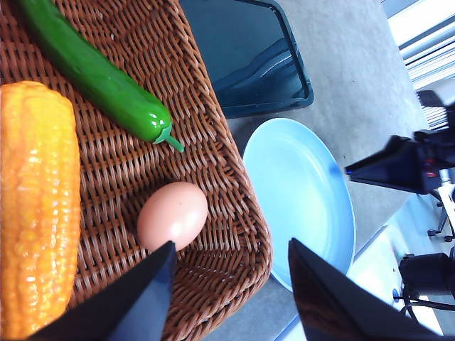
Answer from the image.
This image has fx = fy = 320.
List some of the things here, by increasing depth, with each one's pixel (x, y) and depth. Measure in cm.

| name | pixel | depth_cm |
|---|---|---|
| yellow corn cob | [40, 216] | 15.8 |
| pink egg | [177, 212] | 21.6 |
| green chili pepper | [135, 109] | 22.7 |
| brown wicker basket | [153, 41] | 26.0 |
| light blue plate | [300, 188] | 40.6 |
| dark teal tray | [252, 59] | 40.8 |

